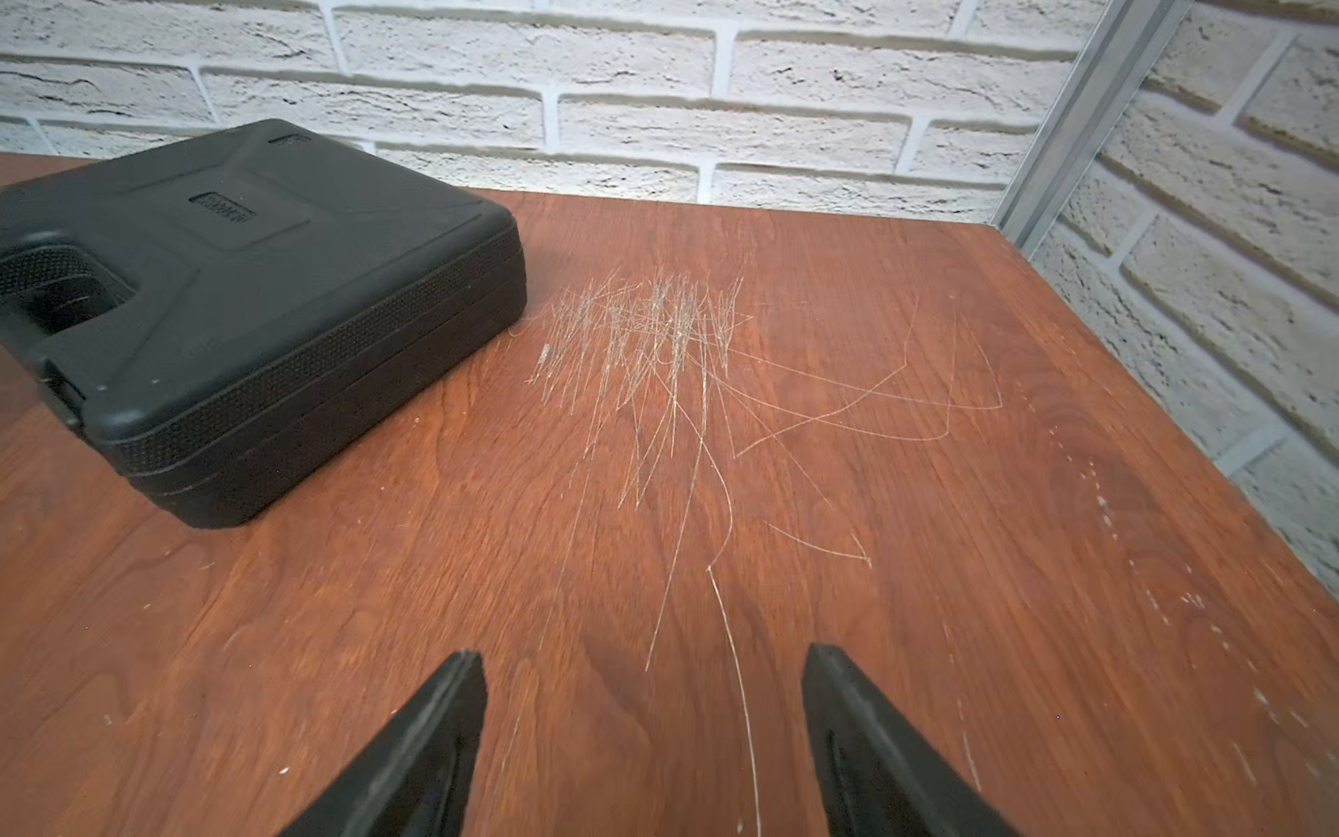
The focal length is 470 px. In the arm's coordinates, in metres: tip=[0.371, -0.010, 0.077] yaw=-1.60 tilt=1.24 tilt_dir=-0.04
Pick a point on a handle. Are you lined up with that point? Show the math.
Handle: at (120, 274)
Where the gripper would land if lowered straight down: (639, 759)
Offset right in the image ≈ -0.227 m
Offset up in the image ≈ 0.147 m
Image right, in the arm's axes = (cos(yaw), sin(yaw)) = (cos(-1.60), sin(-1.60)) = (-0.029, -1.000)
Image up, in the arm's axes = (-sin(yaw), cos(yaw)) = (1.000, -0.029)
Move = offset right × image right + offset up × image up = -0.227 × (-0.029, -1.000) + 0.147 × (1.000, -0.029) = (0.154, 0.223) m
Goal = tip + move = (0.371, -0.010) + (0.154, 0.223) = (0.525, 0.213) m
Distance to move = √(0.154² + 0.223²) = 0.271 m
Lined up (within 0.02 m)? 0.271 ≥ 0.02, so no
